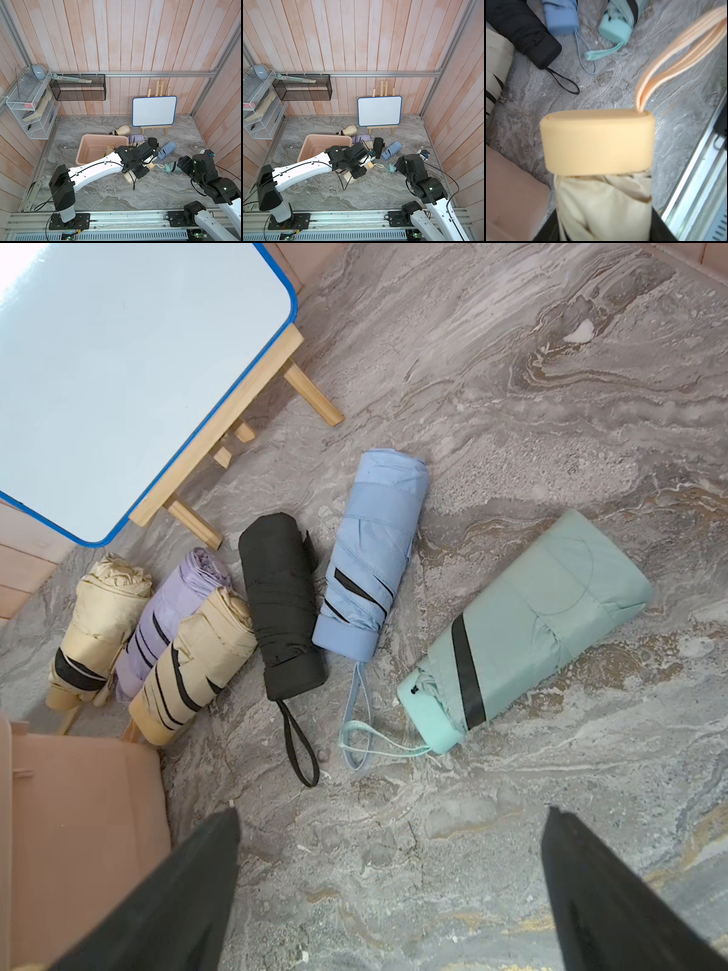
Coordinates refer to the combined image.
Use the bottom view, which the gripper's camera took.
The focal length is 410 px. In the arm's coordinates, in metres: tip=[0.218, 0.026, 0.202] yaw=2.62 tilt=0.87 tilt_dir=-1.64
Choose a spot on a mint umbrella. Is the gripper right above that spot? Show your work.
Mint umbrella: pixel (527, 627)
Going straight down, the gripper lands at: (536, 772)
Offset right in the picture ≈ 0.008 m (as if seen from straight overhead; perspective puts the point's pixel left of the landing spot)
Offset up in the picture ≈ 0.080 m
Picture right, in the arm's axes = (cos(yaw), sin(yaw)) = (cos(2.62), sin(2.62)) = (-0.867, 0.498)
Picture up, in the arm's axes = (-sin(yaw), cos(yaw)) = (-0.498, -0.867)
Move = offset right · picture right + offset up · picture up = 0.008 · (-0.867, 0.498) + 0.080 · (-0.498, -0.867) = (-0.047, -0.065) m
Target = tip + move = (0.218, 0.026) + (-0.047, -0.065) = (0.171, -0.039) m
Distance to move = √((-0.047)² + (-0.065)²) = 0.080 m
Lined up (within 0.02 m)? 0.080 ≥ 0.02, so no
